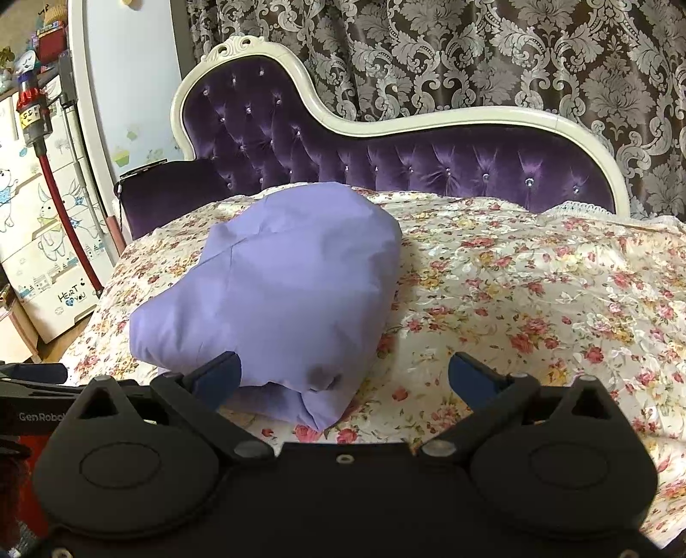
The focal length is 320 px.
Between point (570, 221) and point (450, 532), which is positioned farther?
point (570, 221)

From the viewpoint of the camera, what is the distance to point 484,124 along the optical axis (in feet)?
1.836

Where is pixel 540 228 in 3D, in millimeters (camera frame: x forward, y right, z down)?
(461, 325, -92)

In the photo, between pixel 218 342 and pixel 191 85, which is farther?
pixel 191 85

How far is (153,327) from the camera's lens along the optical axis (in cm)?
22.3

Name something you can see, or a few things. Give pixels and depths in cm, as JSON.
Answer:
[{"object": "headboard", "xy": [386, 159], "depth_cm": 72.1}, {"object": "bedspread", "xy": [536, 301], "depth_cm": 31.0}]

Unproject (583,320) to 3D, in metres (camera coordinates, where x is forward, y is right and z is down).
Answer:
(0.270, 0.251, 0.040)

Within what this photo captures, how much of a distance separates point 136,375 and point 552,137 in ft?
2.532

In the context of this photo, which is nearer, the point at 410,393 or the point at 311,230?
the point at 410,393

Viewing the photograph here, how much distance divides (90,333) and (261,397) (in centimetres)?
39.6

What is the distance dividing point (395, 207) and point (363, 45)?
417 mm

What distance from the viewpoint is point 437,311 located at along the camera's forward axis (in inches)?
12.66

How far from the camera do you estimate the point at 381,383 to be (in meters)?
0.243

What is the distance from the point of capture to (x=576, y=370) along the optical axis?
223 mm

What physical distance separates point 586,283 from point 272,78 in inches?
36.51

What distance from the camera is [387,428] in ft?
0.683

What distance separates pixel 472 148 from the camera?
22.83 inches

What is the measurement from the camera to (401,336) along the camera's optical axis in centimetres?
28.8
